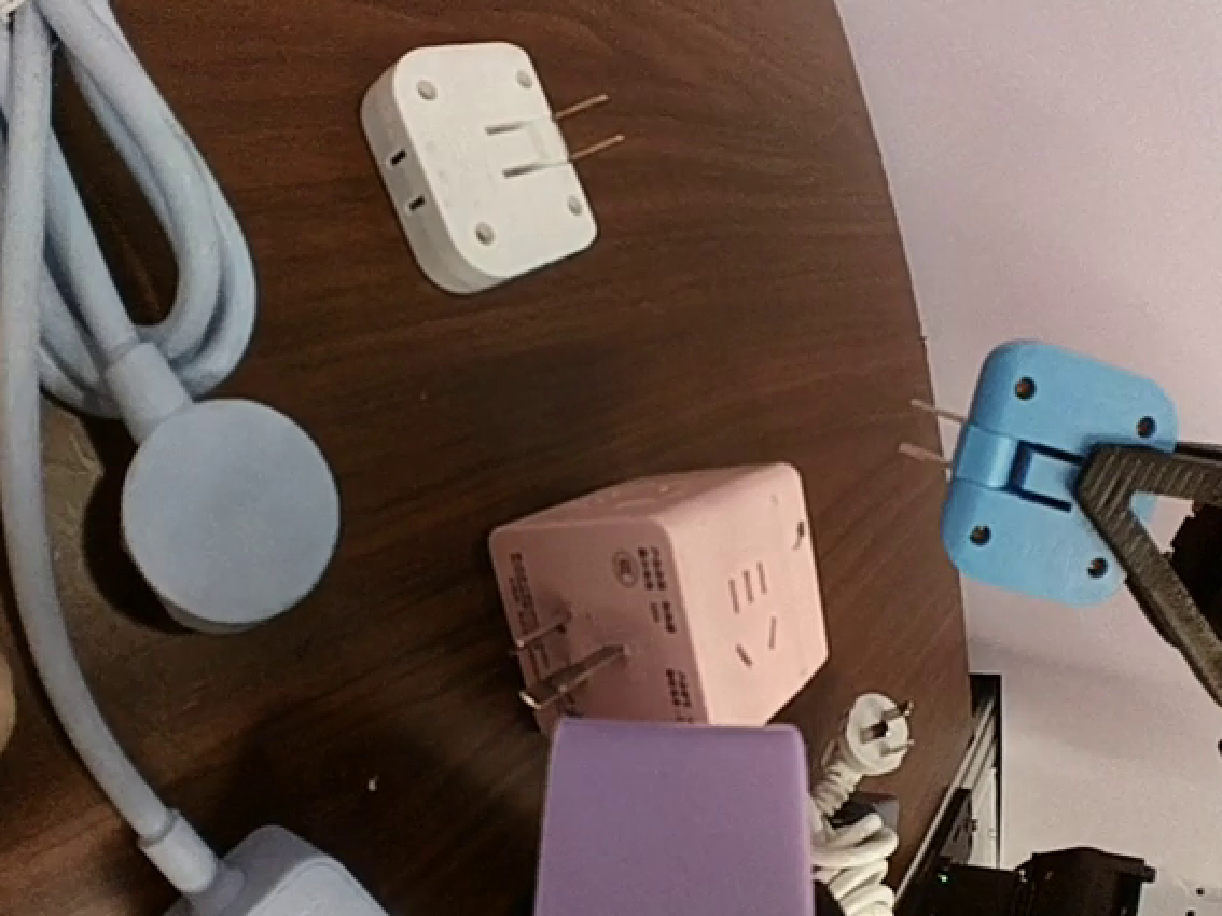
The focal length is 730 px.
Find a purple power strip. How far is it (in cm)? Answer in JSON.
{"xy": [679, 843], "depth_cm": 7.6}
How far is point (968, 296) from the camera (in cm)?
48.7
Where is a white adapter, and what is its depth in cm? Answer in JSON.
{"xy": [479, 162], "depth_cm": 15.9}
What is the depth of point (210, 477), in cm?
9.7
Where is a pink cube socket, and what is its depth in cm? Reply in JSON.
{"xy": [679, 593], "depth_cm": 14.7}
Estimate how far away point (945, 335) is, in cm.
50.6
